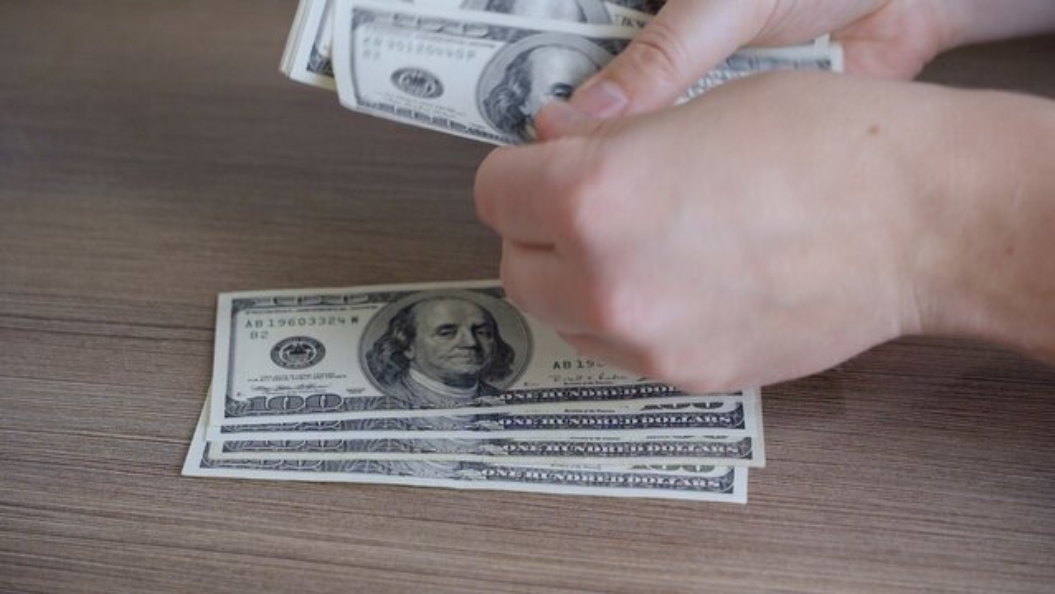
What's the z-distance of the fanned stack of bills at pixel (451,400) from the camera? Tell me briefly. Roughly 49.4 cm.
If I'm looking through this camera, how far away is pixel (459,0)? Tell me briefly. Pixel (459,0) sits about 51.6 cm away.
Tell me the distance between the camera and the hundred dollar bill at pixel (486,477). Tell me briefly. 47.2 cm or so.
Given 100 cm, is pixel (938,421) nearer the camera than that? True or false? true
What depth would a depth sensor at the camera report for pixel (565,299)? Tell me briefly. Around 44.1 cm.
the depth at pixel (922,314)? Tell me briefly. 45.4 cm from the camera.
